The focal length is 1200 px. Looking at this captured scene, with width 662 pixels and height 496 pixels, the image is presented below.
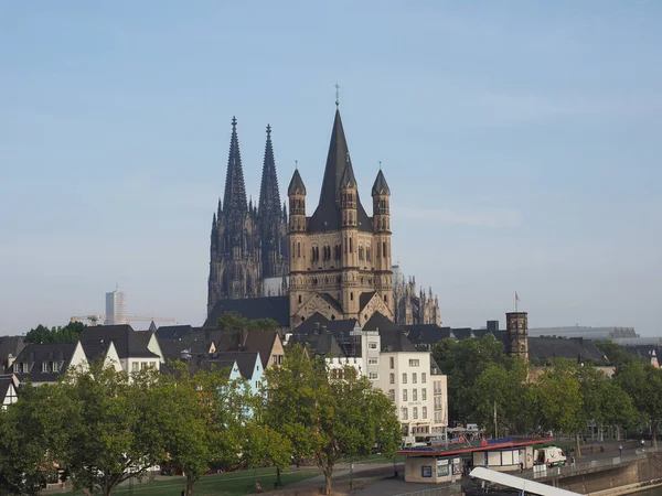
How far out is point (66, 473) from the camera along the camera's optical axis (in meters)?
77.1

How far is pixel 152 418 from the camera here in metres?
78.5

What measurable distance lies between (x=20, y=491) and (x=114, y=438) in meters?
6.72

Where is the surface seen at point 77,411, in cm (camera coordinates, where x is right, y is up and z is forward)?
(-1588, -1028, 7512)

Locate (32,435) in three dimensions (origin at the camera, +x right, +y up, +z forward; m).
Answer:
(-18.42, -11.61, 73.94)

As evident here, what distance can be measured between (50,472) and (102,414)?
478 cm

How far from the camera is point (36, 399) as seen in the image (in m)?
74.6

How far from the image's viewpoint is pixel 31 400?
245 feet

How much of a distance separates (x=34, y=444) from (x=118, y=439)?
206 inches

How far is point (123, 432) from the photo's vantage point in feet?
250

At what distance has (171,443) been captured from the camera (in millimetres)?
79688

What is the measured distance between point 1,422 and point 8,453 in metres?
1.94

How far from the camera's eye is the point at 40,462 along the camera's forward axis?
242 ft

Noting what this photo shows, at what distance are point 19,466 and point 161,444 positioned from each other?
9.80 m

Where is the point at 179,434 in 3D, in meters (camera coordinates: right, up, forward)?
(-10.01, -12.34, 79.06)

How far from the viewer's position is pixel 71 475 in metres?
76.0

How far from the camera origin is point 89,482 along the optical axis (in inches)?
2995

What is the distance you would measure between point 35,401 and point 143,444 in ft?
26.4
